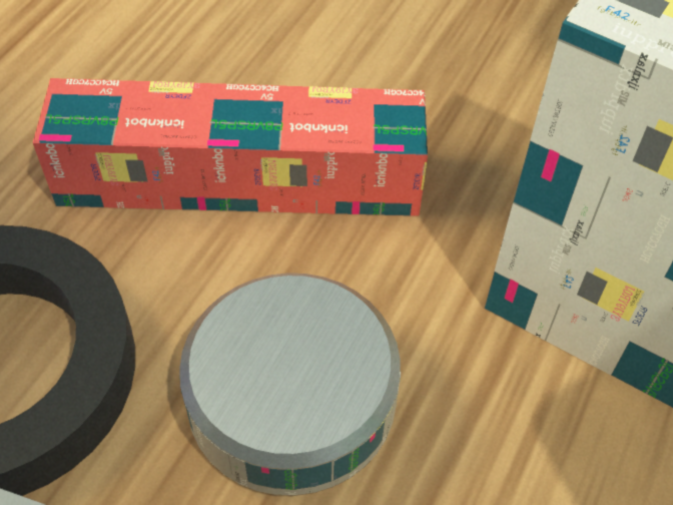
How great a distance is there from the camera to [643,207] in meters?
0.32

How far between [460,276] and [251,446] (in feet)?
0.45

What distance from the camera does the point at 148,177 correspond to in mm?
427

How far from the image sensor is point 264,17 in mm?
524

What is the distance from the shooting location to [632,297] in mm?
354

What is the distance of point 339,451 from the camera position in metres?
0.34

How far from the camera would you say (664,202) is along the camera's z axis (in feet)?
1.02

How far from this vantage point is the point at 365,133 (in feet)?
1.36

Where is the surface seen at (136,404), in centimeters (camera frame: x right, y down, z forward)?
(-8.2, 6.2, 38.9)

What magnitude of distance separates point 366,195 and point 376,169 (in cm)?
1.9

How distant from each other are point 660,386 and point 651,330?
3.5 centimetres

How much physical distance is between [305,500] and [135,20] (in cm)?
28.9

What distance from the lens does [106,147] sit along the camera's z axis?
0.41m

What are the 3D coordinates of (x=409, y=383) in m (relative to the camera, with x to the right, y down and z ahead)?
(0.031, 0.055, 0.396)

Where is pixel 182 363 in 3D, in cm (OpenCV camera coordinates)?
(-5.9, 4.2, 36.3)

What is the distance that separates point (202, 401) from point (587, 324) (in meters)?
0.16

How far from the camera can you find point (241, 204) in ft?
1.45

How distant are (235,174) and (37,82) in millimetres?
139
